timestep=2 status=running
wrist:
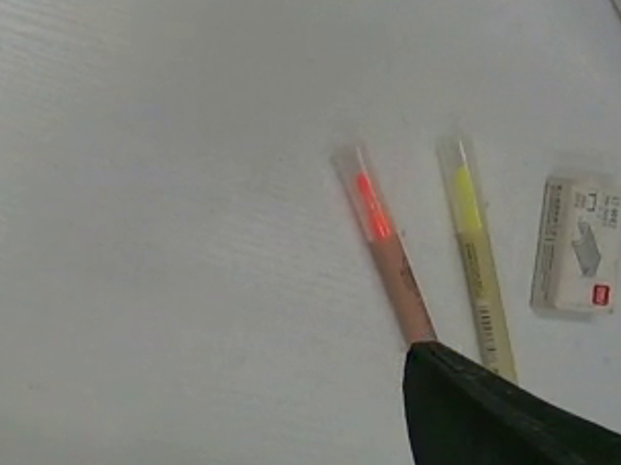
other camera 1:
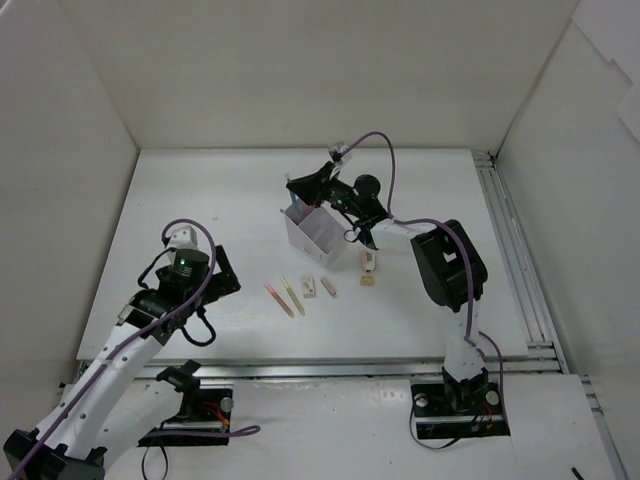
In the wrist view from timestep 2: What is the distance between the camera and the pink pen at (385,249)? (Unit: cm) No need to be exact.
I'd estimate 32 centimeters.
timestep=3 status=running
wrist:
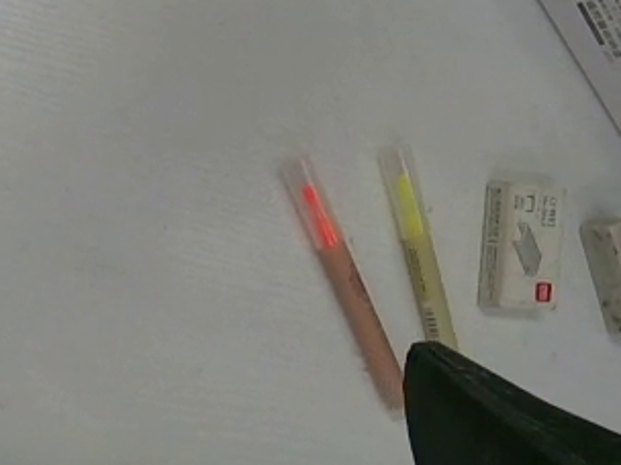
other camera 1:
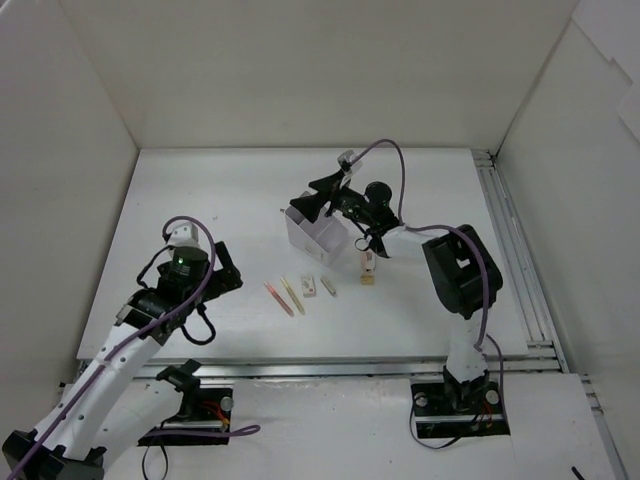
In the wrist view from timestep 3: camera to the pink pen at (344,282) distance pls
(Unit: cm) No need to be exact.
It's about 33 centimeters away.
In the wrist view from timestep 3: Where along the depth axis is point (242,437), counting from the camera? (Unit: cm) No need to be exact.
Looks like 31 centimeters.
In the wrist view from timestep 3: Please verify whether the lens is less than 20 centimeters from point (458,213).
no
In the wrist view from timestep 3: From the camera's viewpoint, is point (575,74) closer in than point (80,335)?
no
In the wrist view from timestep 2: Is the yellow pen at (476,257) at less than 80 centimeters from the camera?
yes
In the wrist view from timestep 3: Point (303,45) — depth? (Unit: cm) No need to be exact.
It's about 32 centimeters away.
